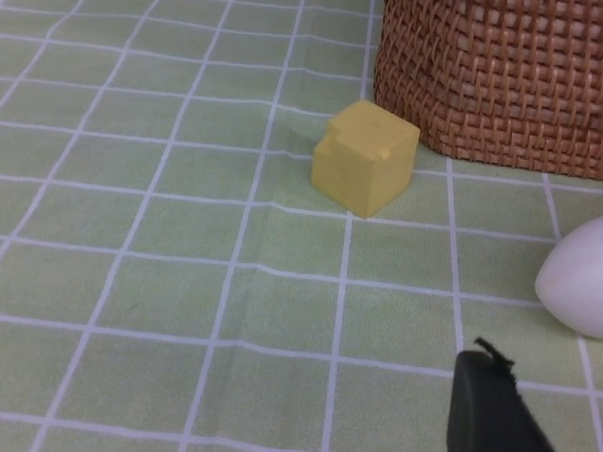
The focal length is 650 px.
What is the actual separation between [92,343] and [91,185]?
0.091m

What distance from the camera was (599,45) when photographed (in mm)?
278

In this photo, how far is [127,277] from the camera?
0.875 ft

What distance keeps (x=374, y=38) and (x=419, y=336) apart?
0.230 meters

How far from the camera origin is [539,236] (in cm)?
29.7

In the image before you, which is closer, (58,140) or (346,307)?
(346,307)

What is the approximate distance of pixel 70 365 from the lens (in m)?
0.236

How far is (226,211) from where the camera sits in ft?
0.975

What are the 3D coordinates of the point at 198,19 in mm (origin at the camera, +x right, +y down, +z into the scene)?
(-66, -133, 423)

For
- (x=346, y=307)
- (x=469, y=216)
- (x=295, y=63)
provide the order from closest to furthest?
(x=346, y=307) → (x=469, y=216) → (x=295, y=63)

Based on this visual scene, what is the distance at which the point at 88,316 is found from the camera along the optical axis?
0.825 ft

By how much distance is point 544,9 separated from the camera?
0.273m

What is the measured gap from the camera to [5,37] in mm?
395

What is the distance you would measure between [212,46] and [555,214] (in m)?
0.223

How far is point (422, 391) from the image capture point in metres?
0.236

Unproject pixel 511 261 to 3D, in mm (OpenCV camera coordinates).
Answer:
(92, 15, 285)

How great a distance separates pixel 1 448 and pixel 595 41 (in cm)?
27.5

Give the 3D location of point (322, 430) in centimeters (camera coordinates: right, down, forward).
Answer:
(0.7, 7.0, 22.3)

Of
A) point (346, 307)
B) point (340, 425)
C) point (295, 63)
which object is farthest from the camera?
point (295, 63)

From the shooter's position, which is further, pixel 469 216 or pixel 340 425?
pixel 469 216

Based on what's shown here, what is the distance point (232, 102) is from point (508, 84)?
0.478 ft

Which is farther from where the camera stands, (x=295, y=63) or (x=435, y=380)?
(x=295, y=63)

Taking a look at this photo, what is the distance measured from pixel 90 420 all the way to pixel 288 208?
12.7 centimetres
